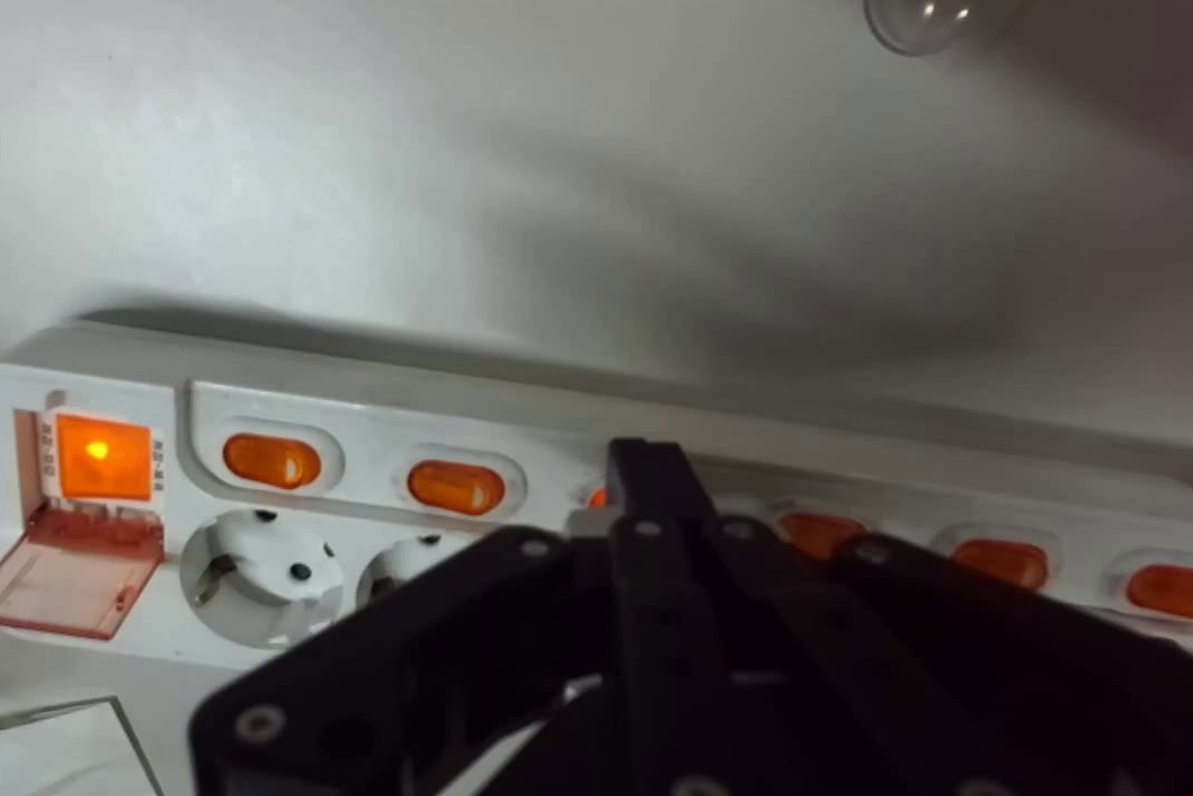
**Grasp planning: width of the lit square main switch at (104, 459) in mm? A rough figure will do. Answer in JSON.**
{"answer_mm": 23}

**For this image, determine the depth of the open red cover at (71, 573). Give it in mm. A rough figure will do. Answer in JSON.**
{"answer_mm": 182}

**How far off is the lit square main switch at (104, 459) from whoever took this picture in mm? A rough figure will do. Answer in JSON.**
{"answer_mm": 187}

